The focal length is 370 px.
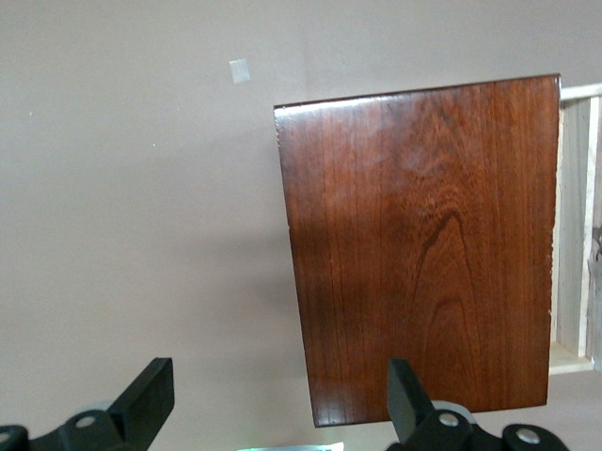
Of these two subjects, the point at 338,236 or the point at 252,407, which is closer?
the point at 338,236

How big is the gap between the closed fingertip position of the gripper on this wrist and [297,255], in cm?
19.6

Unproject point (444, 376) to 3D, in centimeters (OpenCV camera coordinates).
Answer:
(15.0, 15.6, 38.6)

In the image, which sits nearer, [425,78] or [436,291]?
[436,291]

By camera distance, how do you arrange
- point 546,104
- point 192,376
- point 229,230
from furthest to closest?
point 192,376 → point 229,230 → point 546,104

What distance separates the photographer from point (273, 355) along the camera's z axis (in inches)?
24.01

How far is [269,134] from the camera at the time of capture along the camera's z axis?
20.99 inches

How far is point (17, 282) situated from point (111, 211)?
204 millimetres

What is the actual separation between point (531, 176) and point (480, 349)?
18.2cm

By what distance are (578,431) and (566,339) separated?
33.5cm

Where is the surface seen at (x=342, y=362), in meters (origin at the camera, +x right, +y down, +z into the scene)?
(0.041, 0.139, 0.382)

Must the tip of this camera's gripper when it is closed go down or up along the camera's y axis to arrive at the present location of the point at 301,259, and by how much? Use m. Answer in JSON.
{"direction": "up", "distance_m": 0.033}

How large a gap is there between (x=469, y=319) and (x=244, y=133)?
383 millimetres

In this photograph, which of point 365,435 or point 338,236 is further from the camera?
point 365,435

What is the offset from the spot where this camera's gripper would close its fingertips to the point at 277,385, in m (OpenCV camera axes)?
(-0.036, 0.205, 0.458)

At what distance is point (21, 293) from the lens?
0.59m

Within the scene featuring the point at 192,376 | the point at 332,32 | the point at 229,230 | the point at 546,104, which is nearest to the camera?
the point at 546,104

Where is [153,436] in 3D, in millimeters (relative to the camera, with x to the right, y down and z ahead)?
(-54, 75, 130)

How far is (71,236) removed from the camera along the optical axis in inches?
22.37

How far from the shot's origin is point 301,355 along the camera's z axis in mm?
609

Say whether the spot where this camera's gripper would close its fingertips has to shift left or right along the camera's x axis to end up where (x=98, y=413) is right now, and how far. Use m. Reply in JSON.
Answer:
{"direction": "left", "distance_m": 0.052}

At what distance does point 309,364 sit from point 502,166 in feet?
0.90

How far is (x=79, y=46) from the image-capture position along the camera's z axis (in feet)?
1.67

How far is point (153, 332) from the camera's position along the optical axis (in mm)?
602

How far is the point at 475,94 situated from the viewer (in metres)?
0.33

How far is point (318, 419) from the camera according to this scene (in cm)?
39.8

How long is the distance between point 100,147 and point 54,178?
8.9 cm
